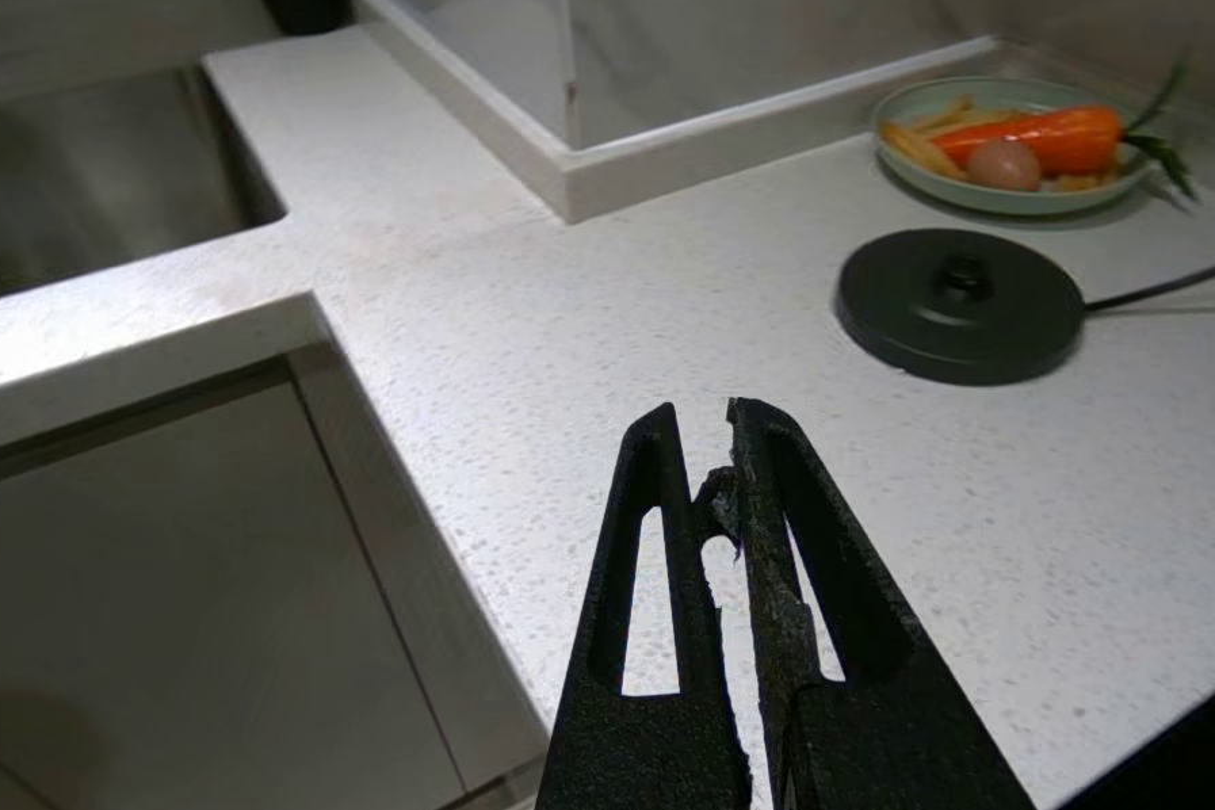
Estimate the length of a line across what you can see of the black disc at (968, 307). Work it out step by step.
Real size ≈ 13.8 cm
Edge pixels: (838, 293), (1081, 320)
Size in pixels = √((1081 - 838)² + (320 - 293)²) = 244 px
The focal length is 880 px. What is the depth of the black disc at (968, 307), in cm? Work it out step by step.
Distance from the camera = focal length × real size / size in pixels = 880 × 13.8 / 244 = 49.8 cm
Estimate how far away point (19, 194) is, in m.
0.874
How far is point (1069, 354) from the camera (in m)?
0.503
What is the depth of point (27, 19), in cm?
87.4
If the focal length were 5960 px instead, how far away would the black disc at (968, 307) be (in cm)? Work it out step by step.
Distance from the camera = focal length × real size / size in pixels = 5960 × 13.8 / 244 = 337.1 cm
